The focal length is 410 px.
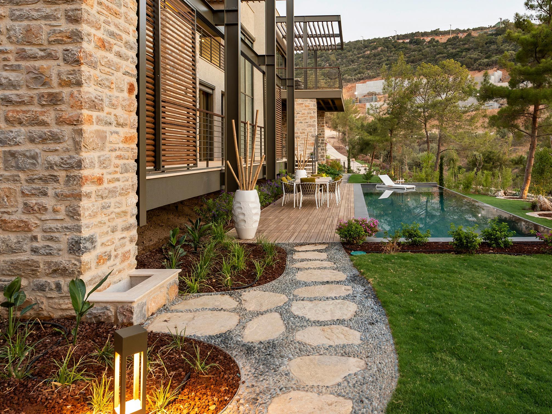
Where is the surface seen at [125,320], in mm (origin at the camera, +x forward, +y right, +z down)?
(3015, -1057, 804)

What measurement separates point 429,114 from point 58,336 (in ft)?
75.9

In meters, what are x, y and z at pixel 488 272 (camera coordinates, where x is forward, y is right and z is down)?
(4.33, 2.33, 0.72)

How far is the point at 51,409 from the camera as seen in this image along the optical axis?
2.00 m

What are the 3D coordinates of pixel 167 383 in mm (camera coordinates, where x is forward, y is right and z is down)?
(2232, -568, 931)

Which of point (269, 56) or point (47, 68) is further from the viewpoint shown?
point (269, 56)

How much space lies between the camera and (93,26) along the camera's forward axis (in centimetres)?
301

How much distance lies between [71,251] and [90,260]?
0.15 metres

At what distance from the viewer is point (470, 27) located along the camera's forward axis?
55.3m

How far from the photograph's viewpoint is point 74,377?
87.9 inches

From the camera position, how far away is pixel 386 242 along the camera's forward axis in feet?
18.9

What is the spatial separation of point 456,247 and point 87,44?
476 centimetres

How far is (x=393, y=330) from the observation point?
2.88 meters

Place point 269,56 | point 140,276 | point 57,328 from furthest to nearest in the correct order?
1. point 269,56
2. point 140,276
3. point 57,328

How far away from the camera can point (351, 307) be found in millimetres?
3388

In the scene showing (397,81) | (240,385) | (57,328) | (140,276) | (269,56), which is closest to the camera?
(240,385)

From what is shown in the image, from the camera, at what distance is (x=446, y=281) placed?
399 centimetres

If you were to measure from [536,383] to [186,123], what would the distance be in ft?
15.5

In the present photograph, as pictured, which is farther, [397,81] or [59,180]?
[397,81]

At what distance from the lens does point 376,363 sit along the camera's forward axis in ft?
7.98

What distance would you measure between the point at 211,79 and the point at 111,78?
6.96m

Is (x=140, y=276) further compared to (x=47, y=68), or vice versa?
(x=140, y=276)

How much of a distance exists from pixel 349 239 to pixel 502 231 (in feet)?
7.15
